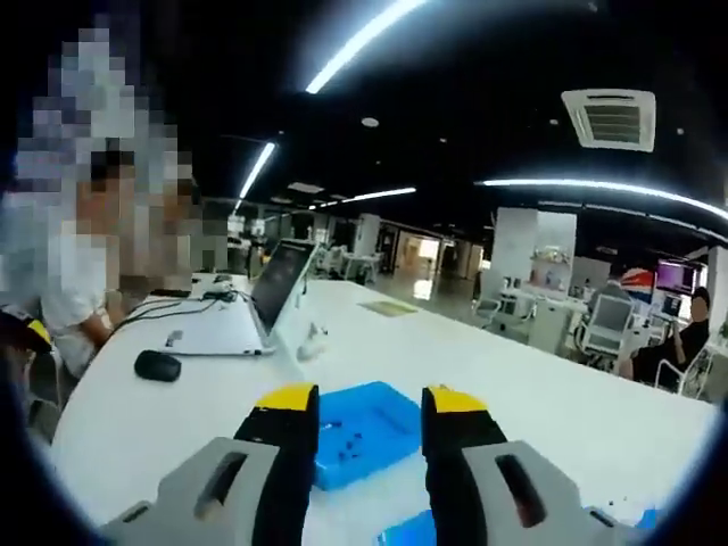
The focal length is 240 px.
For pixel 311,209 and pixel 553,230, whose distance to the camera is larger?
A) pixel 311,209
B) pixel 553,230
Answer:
A
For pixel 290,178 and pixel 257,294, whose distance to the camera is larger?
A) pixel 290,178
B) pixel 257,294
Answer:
A
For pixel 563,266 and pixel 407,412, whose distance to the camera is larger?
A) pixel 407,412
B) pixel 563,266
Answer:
B
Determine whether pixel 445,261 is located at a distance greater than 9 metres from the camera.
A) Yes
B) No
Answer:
B
